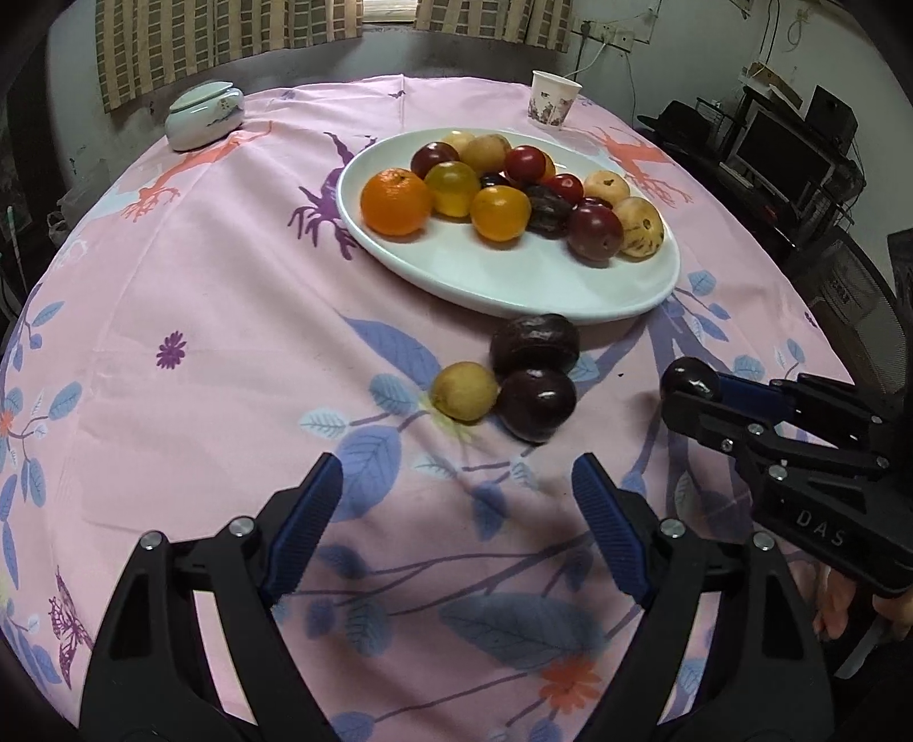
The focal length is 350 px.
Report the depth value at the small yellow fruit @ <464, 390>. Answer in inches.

Looks like 5.7 inches.

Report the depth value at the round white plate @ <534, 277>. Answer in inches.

Looks like 8.4 inches.

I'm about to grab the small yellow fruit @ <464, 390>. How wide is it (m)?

Approximately 0.027 meters.

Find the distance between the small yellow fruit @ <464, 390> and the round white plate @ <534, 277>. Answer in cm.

Roughly 10.4 centimeters.

